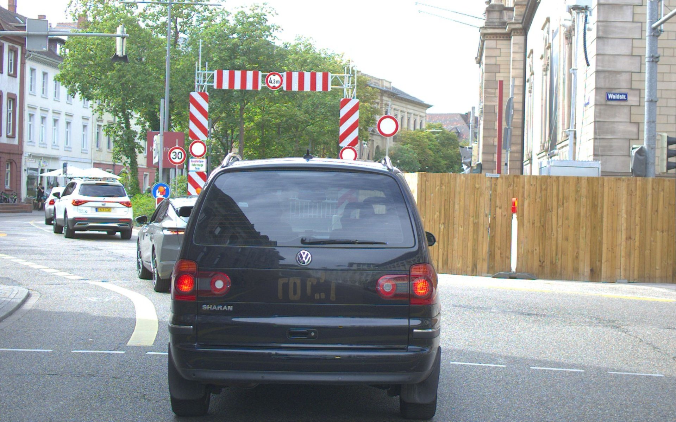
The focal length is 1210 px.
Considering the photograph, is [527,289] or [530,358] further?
[527,289]

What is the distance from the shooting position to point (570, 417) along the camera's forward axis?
850cm

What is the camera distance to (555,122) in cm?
4376

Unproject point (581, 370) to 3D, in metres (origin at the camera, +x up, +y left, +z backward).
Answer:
(-1.48, -2.24, -10.97)

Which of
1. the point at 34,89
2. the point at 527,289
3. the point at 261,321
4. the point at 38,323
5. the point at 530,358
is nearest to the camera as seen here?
the point at 261,321

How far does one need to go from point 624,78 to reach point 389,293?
22160mm

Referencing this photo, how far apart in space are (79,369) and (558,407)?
13.3 ft

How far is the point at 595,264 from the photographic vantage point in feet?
75.5

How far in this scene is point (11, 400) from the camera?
28.7 feet

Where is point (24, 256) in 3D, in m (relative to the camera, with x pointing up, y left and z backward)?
(-1.02, 6.38, -24.71)

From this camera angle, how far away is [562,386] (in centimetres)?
984

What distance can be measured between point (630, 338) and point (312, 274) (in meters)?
7.76

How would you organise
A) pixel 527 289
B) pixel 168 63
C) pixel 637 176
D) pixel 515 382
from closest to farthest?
1. pixel 515 382
2. pixel 527 289
3. pixel 637 176
4. pixel 168 63

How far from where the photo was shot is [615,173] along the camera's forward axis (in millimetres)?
27970

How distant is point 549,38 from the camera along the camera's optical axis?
47285 millimetres

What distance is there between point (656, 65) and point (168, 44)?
31782 mm

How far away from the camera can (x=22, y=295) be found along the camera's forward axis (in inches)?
672

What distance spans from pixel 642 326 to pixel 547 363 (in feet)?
14.0

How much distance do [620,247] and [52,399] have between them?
16098mm

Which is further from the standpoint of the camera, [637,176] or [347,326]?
[637,176]

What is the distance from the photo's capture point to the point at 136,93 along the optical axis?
54318mm

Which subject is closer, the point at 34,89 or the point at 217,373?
the point at 217,373

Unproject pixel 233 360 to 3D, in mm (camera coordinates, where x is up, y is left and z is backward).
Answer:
(-889, 596, -7011)
